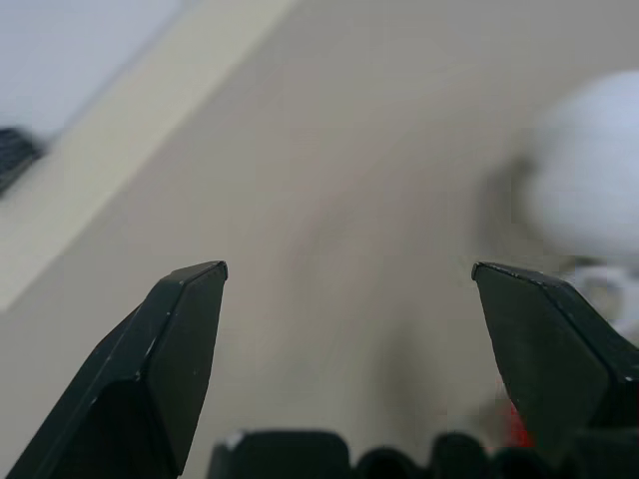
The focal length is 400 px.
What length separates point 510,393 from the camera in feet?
0.272

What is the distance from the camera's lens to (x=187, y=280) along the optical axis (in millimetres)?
79

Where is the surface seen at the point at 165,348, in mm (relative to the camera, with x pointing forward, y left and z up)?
(64, 25, -17)

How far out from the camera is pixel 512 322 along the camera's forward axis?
3.26 inches

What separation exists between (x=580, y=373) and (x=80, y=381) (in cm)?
7.9

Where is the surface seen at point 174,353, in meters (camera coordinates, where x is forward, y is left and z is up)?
(0.067, 0.025, -0.019)

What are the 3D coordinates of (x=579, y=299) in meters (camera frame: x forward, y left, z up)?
(0.073, -0.049, -0.011)

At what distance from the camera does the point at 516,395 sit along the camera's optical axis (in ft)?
0.262

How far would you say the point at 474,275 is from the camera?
0.349 feet

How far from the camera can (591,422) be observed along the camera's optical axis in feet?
0.201

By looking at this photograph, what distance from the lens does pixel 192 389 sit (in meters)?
0.073

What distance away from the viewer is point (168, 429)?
6.3 centimetres

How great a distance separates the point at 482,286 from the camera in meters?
0.100
